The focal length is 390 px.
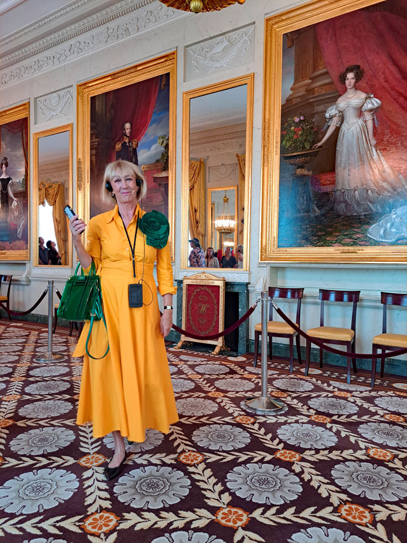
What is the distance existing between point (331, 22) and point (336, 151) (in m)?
1.90

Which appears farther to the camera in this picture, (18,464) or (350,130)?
(350,130)

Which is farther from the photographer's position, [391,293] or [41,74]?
[41,74]

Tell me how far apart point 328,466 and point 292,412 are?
1.00 meters

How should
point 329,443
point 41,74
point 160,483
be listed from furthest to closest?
1. point 41,74
2. point 329,443
3. point 160,483

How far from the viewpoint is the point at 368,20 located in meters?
5.40

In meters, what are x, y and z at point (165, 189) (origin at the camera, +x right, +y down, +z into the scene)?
(-0.72, -1.56, 7.46)

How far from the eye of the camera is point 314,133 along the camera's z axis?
5.77 m

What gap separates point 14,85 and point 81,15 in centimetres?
306

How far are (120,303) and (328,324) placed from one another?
4186 mm

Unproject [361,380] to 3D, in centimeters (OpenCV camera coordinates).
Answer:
(194, 133, 482)

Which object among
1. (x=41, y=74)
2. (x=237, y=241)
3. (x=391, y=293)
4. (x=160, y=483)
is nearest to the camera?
(x=160, y=483)

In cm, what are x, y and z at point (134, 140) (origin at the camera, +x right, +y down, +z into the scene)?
(-139, -264, 790)

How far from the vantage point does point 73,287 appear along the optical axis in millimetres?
2346

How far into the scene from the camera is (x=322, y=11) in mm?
5758

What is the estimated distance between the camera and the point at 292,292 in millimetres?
5645

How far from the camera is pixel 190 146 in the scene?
7.00 m

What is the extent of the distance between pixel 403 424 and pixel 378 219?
283cm

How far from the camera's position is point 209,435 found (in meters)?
3.10

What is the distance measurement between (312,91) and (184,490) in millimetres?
5564

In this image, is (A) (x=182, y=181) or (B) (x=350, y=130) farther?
(A) (x=182, y=181)

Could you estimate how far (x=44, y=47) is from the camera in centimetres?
941

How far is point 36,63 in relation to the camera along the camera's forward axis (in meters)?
9.73
